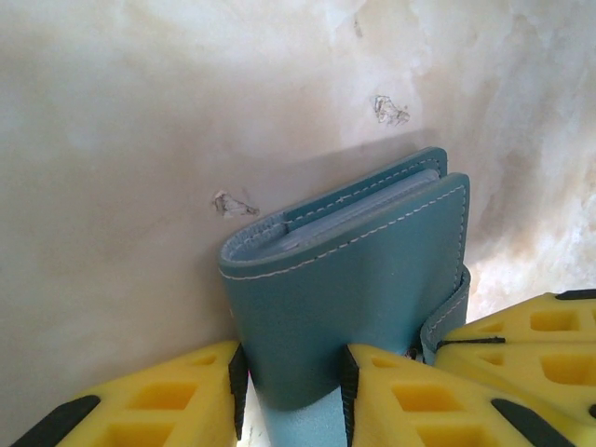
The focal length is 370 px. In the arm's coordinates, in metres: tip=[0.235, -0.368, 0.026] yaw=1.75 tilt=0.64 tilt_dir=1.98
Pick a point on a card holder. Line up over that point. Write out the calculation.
Card holder: pixel (369, 275)
Where the gripper would land: (294, 360)
Gap right in the picture ≈ 0.015 m
Gap up in the picture ≈ 0.024 m
Picture right, in the arm's axes = (cos(yaw), sin(yaw)) = (cos(1.75), sin(1.75)) = (-0.178, 0.984)
Picture up, in the arm's axes = (-sin(yaw), cos(yaw)) = (-0.984, -0.178)
Move = gap right × picture right + gap up × picture up = 0.015 × (-0.178, 0.984) + 0.024 × (-0.984, -0.178) = (-0.026, 0.010) m
Goal = tip + move = (0.235, -0.368) + (-0.026, 0.010) = (0.209, -0.358) m
Distance to move = √((-0.026)² + 0.010²) = 0.028 m
Lined up already (within 0.02 m)? 0.028 ≥ 0.02, so no
